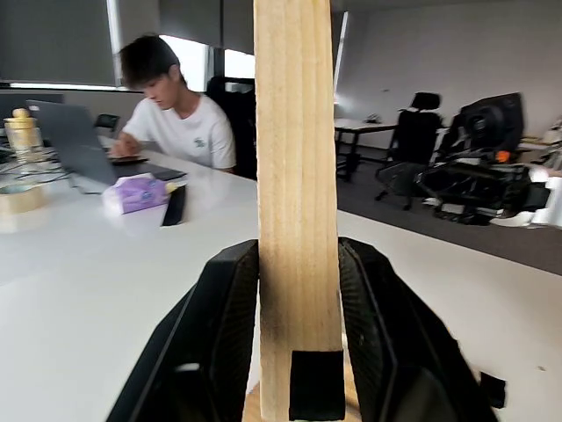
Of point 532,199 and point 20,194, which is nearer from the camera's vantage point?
point 532,199

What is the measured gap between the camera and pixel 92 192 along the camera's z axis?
2.512 feet

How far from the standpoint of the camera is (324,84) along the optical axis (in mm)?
97

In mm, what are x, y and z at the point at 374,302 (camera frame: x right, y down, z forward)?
(19, 17, 61)

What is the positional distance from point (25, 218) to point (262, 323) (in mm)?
788

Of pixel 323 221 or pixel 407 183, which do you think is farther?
pixel 407 183

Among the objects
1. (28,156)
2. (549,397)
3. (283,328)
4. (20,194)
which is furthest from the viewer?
(28,156)

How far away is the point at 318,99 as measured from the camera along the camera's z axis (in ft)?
0.316

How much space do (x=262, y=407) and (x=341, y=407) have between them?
0.029 metres

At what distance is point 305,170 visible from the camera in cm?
9.4

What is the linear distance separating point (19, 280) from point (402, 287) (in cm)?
58.5

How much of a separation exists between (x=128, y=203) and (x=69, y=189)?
27.9cm

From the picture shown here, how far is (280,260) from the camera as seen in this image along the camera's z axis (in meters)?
0.092

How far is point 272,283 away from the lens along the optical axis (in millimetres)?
92

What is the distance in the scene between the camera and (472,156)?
9.54 inches

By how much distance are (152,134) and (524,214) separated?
1.284 meters

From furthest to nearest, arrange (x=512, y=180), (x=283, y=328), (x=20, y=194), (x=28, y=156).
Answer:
(x=28, y=156) > (x=20, y=194) > (x=512, y=180) > (x=283, y=328)

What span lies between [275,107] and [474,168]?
0.218 m

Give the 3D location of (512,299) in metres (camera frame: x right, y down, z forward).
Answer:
(0.393, 0.126, 0.471)

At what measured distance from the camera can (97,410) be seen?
0.265 m

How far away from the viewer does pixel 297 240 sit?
0.092m

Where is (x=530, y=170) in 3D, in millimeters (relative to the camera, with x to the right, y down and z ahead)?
(217, -51, 239)

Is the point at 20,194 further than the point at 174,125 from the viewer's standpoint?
No
